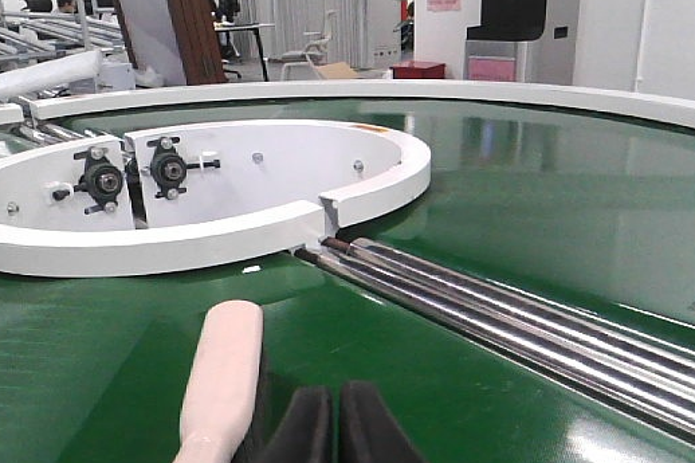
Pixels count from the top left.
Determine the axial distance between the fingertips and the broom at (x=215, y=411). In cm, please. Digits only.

18.4

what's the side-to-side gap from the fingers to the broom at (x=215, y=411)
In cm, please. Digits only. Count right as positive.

-5.6

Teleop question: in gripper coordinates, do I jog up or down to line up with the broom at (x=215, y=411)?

down

